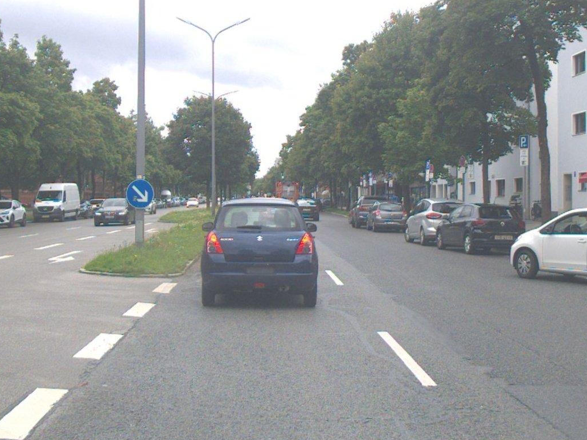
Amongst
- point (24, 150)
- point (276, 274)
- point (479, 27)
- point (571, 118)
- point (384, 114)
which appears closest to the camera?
point (276, 274)

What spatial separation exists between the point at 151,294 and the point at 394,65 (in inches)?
1548

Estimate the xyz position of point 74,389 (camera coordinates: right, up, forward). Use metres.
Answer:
(-1.76, -1.30, 7.43)

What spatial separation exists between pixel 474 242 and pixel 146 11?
12116 millimetres

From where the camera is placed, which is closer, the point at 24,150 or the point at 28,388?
the point at 28,388

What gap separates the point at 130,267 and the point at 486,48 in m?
14.0

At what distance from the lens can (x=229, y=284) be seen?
12.5 meters

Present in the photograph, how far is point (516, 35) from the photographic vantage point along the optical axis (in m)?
26.9

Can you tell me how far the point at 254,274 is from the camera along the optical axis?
12.6 metres

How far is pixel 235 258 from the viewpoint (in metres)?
12.5

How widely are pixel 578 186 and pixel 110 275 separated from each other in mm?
34710

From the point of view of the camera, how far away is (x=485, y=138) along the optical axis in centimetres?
3433

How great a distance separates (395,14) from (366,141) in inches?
288

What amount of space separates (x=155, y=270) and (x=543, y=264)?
7749 mm

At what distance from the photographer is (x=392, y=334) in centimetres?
1051

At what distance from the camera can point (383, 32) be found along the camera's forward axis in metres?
53.2

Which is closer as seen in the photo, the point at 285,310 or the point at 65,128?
the point at 285,310

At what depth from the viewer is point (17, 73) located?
165 ft

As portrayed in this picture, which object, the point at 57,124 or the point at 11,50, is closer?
the point at 11,50

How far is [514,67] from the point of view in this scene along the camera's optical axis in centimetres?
2870

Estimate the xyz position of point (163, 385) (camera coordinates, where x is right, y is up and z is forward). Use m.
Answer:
(-1.09, -1.31, 7.72)

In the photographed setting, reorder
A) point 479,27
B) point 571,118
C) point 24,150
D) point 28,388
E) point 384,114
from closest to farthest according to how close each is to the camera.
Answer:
1. point 28,388
2. point 479,27
3. point 571,118
4. point 384,114
5. point 24,150

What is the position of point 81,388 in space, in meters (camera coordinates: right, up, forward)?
(-1.73, -1.31, 7.51)
